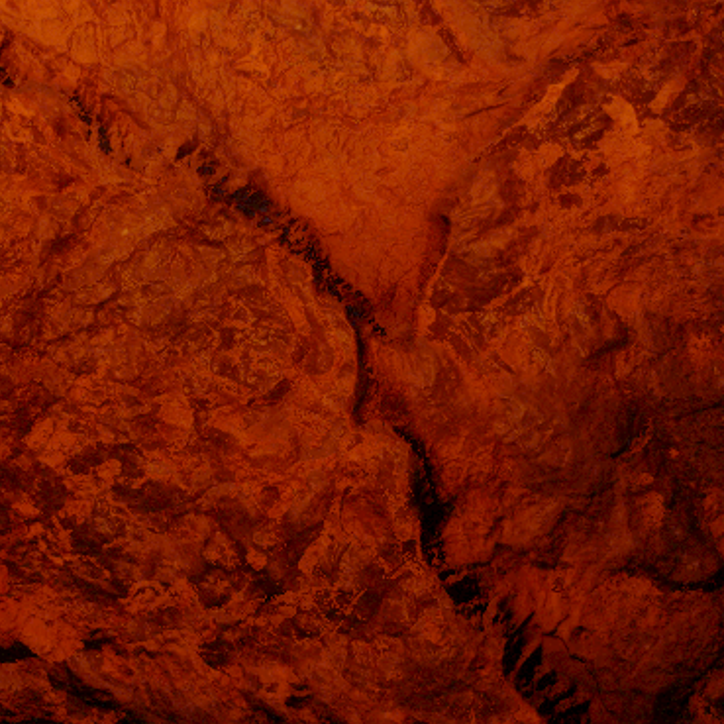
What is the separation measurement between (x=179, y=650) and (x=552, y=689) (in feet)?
2.27

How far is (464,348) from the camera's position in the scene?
1.24m

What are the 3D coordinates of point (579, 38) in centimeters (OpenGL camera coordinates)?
(45, 69, -145)

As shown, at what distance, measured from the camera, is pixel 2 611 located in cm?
121

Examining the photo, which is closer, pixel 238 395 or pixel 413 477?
pixel 413 477

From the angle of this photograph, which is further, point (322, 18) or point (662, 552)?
point (322, 18)

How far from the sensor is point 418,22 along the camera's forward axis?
153 centimetres

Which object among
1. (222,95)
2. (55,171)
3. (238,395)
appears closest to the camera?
(238,395)

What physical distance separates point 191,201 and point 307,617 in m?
0.91

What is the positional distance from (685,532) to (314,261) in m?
0.88

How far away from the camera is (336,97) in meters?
1.49

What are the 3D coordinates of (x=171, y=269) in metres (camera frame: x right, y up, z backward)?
(-0.42, 0.20, -1.33)

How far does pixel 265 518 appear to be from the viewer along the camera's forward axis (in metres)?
1.17

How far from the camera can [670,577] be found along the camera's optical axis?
1.20 meters

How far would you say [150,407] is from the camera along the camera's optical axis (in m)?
1.24

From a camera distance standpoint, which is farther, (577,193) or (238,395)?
(577,193)

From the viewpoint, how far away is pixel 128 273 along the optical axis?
51.7 inches

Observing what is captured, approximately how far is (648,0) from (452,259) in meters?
0.73

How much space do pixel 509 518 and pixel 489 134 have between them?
80 centimetres

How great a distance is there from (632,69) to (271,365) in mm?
978

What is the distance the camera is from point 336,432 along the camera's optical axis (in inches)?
47.2

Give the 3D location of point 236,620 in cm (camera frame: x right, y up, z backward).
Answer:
(-24, -50, -116)

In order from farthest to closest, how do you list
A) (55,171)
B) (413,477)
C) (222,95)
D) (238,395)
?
(222,95) → (55,171) → (238,395) → (413,477)
